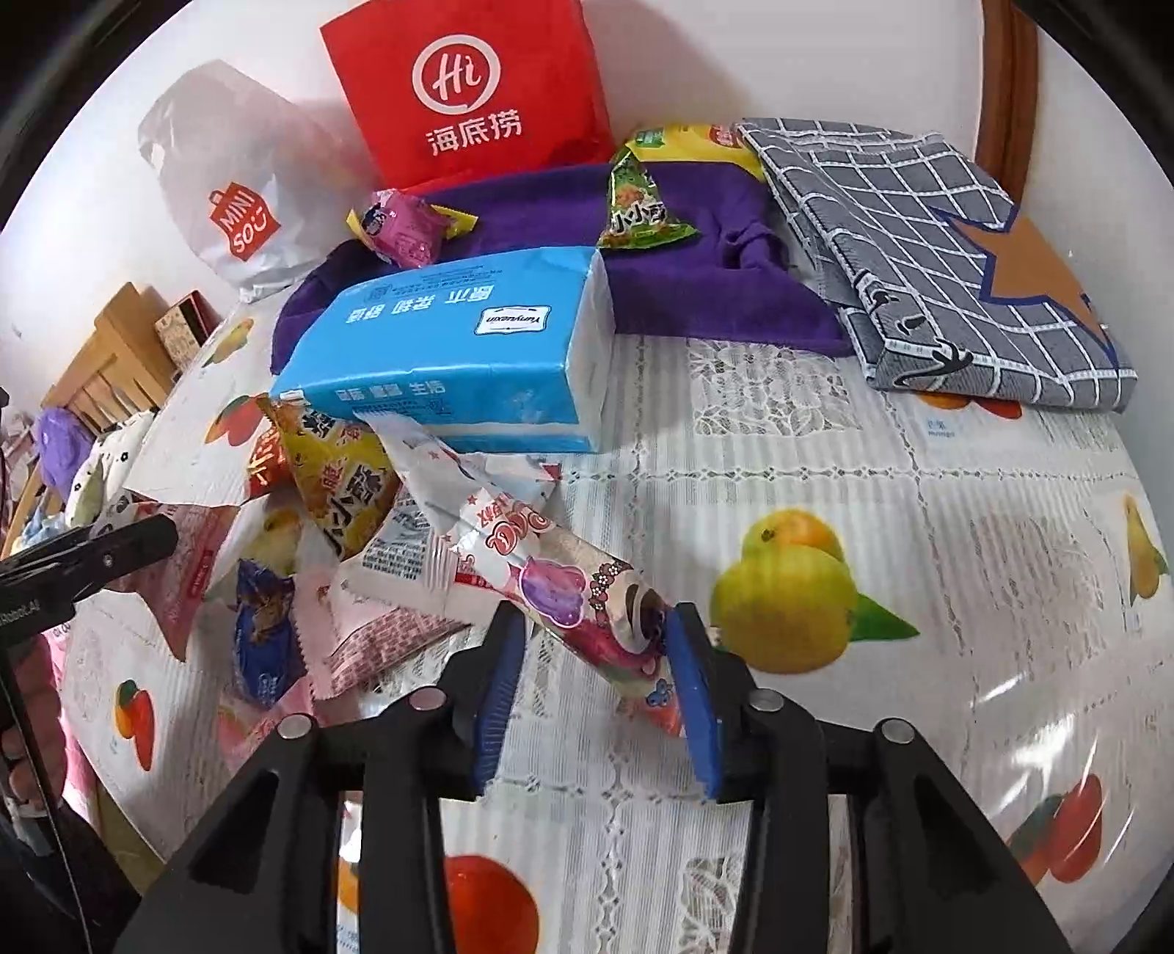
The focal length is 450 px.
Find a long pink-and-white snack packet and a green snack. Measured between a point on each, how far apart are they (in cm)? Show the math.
Long pink-and-white snack packet: at (543, 573), depth ≈ 11.5 cm
Green snack: at (638, 201), depth ≈ 25.1 cm
Difference across the image ≈ 22.0 cm
Depth difference = 25.1 − 11.5 = 13.6 cm
Total distance = √(difference across the image² + depth difference²) = √(22.0² + 13.6²) = 25.9 cm
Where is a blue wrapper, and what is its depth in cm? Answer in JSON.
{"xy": [265, 630], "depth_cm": 13.7}
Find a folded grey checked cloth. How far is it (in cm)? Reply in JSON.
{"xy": [932, 249], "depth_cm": 21.5}
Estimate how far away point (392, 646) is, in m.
0.14
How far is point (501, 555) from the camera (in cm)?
11.7
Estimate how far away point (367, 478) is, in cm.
17.1
